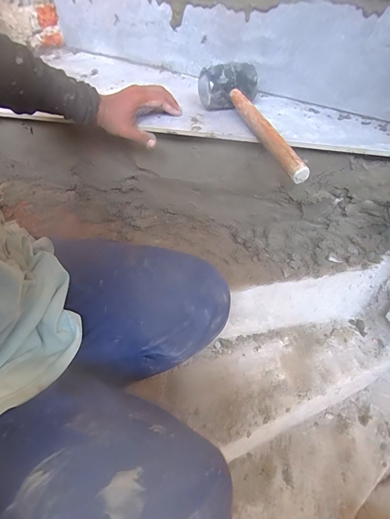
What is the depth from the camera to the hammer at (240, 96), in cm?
47.8
